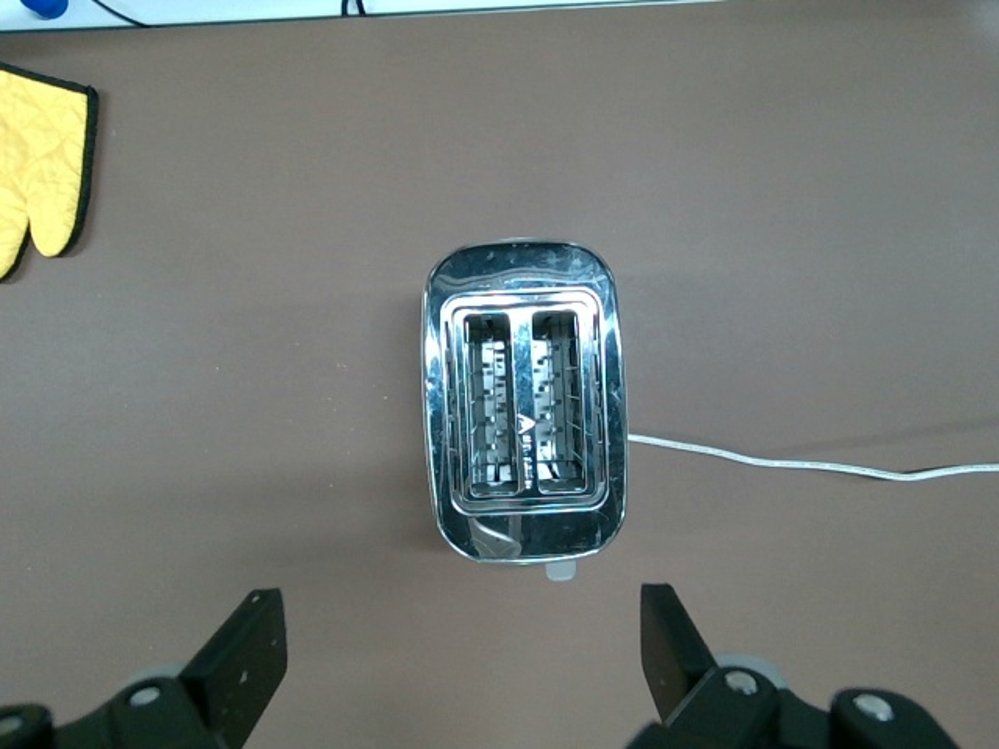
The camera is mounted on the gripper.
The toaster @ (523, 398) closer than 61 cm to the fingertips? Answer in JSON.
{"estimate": true}
